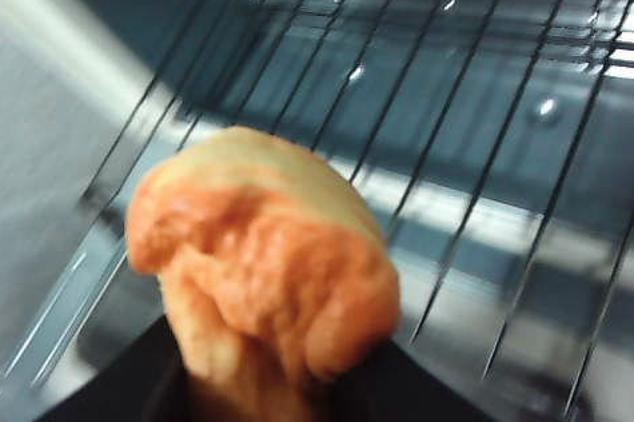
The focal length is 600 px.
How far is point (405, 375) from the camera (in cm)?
8.3
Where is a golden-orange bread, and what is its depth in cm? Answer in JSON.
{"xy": [262, 242], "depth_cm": 8.1}
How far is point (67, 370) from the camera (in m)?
0.348
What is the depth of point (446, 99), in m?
0.301
